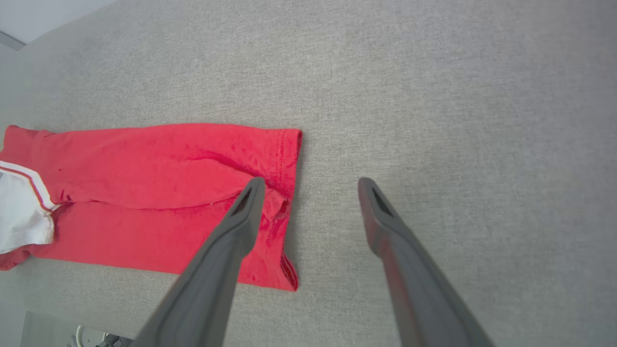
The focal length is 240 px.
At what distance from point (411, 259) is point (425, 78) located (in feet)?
0.603

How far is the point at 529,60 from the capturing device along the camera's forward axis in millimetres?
187

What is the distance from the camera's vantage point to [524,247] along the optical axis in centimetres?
16.5

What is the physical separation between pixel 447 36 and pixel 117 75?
394 mm

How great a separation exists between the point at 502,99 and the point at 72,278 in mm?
483

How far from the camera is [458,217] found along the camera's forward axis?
0.582 ft

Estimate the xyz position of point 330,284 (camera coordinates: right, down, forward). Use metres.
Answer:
(0.019, 0.093, 0.193)

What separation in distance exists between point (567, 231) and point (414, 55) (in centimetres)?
18.0

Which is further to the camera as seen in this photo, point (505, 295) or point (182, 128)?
point (182, 128)

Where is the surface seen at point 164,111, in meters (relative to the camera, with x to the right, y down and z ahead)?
(-0.163, -0.068, 0.266)

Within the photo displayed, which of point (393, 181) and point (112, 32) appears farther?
point (112, 32)

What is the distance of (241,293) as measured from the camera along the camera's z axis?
212mm

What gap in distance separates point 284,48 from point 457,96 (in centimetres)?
17.1

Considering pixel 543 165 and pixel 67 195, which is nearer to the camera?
pixel 543 165

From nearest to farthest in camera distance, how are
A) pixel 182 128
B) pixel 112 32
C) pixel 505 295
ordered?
pixel 505 295
pixel 182 128
pixel 112 32

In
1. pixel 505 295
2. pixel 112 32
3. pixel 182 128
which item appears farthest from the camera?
pixel 112 32

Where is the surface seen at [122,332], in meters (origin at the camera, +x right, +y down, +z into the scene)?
(-0.197, 0.172, 0.239)

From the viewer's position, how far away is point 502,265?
0.547 ft

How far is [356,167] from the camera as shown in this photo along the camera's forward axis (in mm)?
200

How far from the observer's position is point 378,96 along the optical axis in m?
0.207

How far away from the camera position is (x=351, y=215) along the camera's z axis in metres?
0.195

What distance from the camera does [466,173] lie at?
0.180 metres

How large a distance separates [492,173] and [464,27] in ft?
0.440
